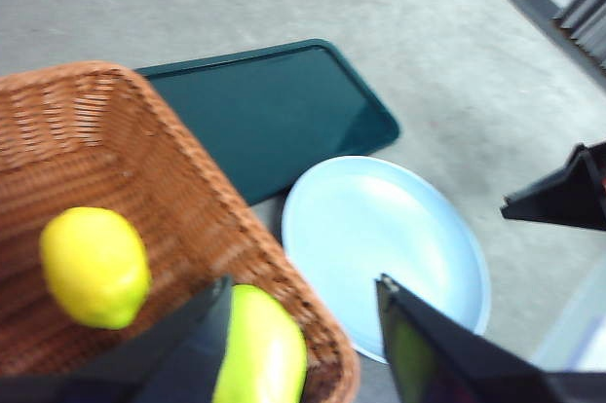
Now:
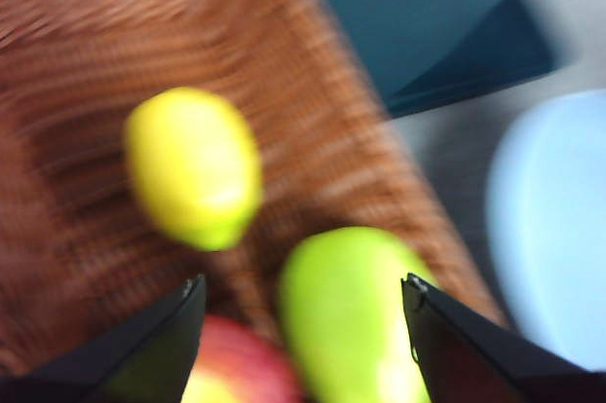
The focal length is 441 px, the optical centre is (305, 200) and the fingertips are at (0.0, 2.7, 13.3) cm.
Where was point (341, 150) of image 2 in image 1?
[221, 228]
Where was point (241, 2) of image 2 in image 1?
[129, 129]
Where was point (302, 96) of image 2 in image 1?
[185, 193]
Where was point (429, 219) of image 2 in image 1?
[292, 270]
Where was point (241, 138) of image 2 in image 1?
[131, 236]
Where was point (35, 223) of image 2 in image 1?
out of view
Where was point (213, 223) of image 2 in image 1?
[116, 304]
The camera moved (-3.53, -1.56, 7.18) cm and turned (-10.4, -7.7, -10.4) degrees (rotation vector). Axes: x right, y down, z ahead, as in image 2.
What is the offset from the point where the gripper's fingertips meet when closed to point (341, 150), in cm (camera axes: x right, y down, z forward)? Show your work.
Same point in image 1: (221, 228)
Lens distortion: small
Corrected for the turn = (221, 228) rotated by (10.4, 7.7, 10.4) degrees = (284, 138)
Disparity in x = 284 − 341 = -57 px
Pixels from centre = 284 − 305 = -21 px
Depth = (focal length × move right − pixels from centre × move ahead) ÷ disparity = (441 × (-3.53) − (-21) × 7.18) ÷ (-57) = (-1556.73 − (-150.78)) ÷ (-57) = -1405.95 ÷ (-57) = 24.7 cm
Right of the camera = (x − centre x) × depth ÷ focal length = (341 − 305) × 24.7 ÷ 441 = 2.0 cm
Down from the camera = (y − centre y) × depth ÷ focal length = (150 − 200) × 24.7 ÷ 441 = -2.8 cm
From the fingertips = (right, down, depth) − fingertips = (2.0, -2.8, 24.7) − (0.0, 2.7, 13.3) = (2.0, -5.5, 11.4) cm
Between the fingers? no
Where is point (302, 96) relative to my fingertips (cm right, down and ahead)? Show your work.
Same point in image 1: (185, 193)
Lens distortion: small
Corrected for the turn = (185, 193) rotated by (10.4, 7.7, 10.4) degrees = (255, 97)
Disparity in x = 255 − 302 = -47 px
Pixels from centre = 255 − 305 = -50 px
Depth = (focal length × move right − pixels from centre × move ahead) ÷ disparity = (441 × (-3.53) − (-50) × 7.18) ÷ (-47) = (-1556.73 − (-359)) ÷ (-47) = -1197.73 ÷ (-47) = 25.5 cm
Right of the camera = (x − centre x) × depth ÷ focal length = (302 − 305) × 25.5 ÷ 441 = -0.2 cm
Down from the camera = (y − centre y) × depth ÷ focal length = (96 − 200) × 25.5 ÷ 441 = -6.0 cm
From the fingertips = (right, down, depth) − fingertips = (-0.2, -6.0, 25.5) − (0.0, 2.7, 13.3) = (-0.2, -8.7, 12.2) cm
Between the fingers? no
